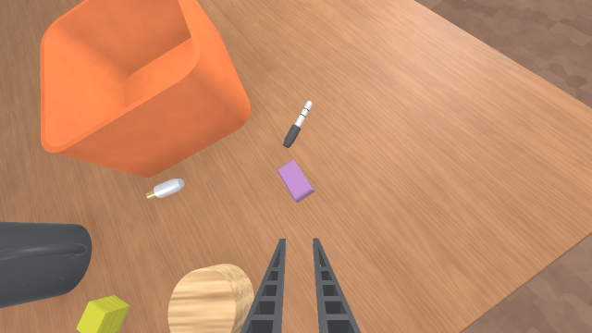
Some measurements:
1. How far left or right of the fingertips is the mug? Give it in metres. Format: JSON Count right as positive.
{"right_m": -0.242}
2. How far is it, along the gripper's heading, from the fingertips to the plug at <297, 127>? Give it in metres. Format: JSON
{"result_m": 0.114}
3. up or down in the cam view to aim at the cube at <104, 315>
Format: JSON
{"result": "down"}
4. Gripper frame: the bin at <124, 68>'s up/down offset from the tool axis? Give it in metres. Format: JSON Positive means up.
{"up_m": 0.093}
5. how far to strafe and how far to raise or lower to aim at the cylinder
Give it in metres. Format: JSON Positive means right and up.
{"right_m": -0.067, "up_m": -0.067}
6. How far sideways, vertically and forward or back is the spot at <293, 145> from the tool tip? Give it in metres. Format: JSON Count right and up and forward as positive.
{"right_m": -0.005, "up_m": 0.024, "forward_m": 0.112}
